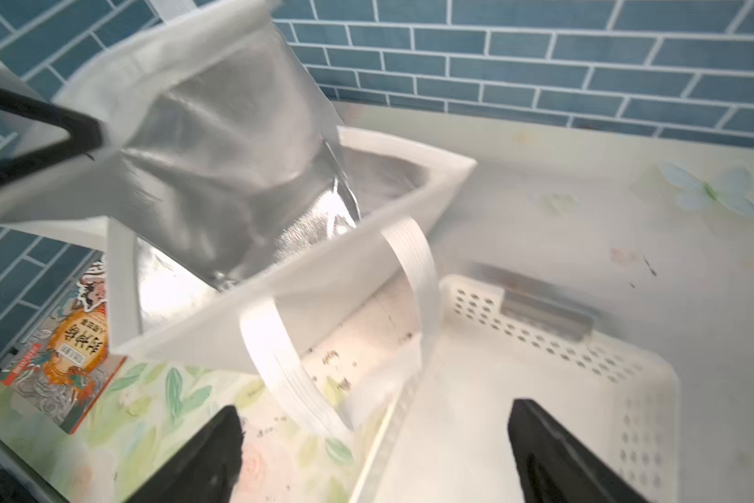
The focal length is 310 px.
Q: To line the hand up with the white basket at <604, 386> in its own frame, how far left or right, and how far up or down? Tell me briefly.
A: The gripper should go 25.0 centimeters right and 19.1 centimeters down.
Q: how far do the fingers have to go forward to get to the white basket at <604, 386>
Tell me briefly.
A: The white basket at <604, 386>: 17.0 centimeters.
